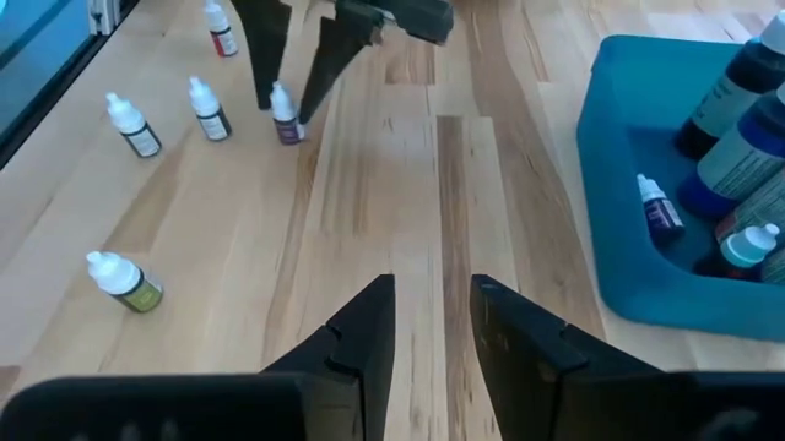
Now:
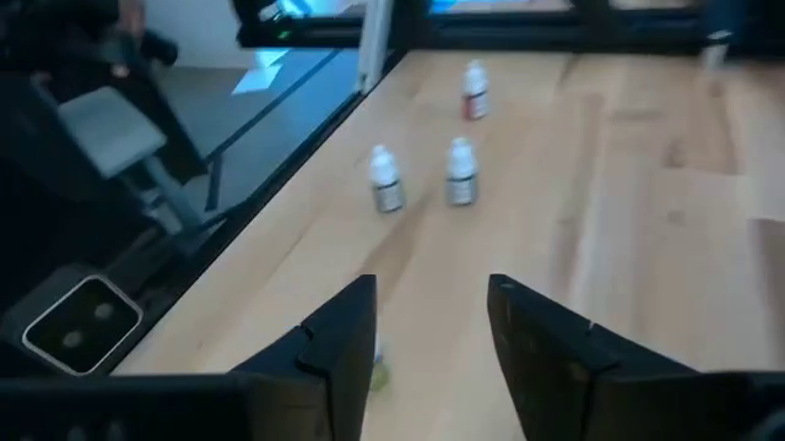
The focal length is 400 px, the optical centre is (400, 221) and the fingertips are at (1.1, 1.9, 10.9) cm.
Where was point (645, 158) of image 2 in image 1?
[372, 79]
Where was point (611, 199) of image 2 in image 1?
[343, 116]
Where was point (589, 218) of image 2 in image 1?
[326, 134]
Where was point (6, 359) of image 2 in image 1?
out of view
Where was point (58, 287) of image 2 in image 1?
out of view
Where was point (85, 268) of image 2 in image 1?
out of view
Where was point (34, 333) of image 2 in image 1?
out of view
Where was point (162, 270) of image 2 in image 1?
out of view
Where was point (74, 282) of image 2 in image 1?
out of view
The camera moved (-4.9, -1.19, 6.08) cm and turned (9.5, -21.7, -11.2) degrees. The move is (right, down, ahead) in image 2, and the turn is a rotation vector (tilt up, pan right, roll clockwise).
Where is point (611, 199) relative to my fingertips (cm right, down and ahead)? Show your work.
Same point in image 1: (343, 116)
Lens distortion: small
With the camera's turn undone = (343, 116) rotated by (-9.5, 21.7, 11.2) degrees = (511, 189)
Parallax in x = 511 - 611 = -100 px
Pixels from centre = 511 - 400 = 111 px
Depth = (focal length × move right - pixels from centre × move ahead) / parallax = (400 × (-4.9) - 111 × 6.08) / (-100) = (-1960 - 674.88) / (-100) = -2634.88 / (-100) = 26.3 cm
Right of the camera = (x - centre x) × depth / focal length = (611 - 400) × 26.3 / 400 = 13.9 cm
Down from the camera = (y - centre y) × depth / focal length = (199 - 221) × 26.3 / 400 = -1.4 cm
Offset = (right, down, depth) - fingertips = (13.9, -1.4, 26.3) - (1.1, 1.9, 10.9) = (12.8, -3.3, 15.4) cm
Would the fingertips close on that exact spot? no
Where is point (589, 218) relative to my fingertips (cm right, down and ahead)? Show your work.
Same point in image 1: (326, 134)
Lens distortion: small
With the camera's turn undone = (326, 134) rotated by (-9.5, 21.7, 11.2) degrees = (490, 204)
Parallax in x = 490 - 589 = -99 px
Pixels from centre = 490 - 400 = 90 px
Depth = (focal length × move right - pixels from centre × move ahead) / parallax = (400 × (-4.9) - 90 × 6.08) / (-99) = (-1960 - 547.2) / (-99) = -2507.2 / (-99) = 25.3 cm
Right of the camera = (x - centre x) × depth / focal length = (589 - 400) × 25.3 / 400 = 12.0 cm
Down from the camera = (y - centre y) × depth / focal length = (218 - 221) × 25.3 / 400 = -0.2 cm
Offset = (right, down, depth) - fingertips = (12.0, -0.2, 25.3) - (1.1, 1.9, 10.9) = (10.9, -2.1, 14.4) cm
Would the fingertips close on that exact spot? no
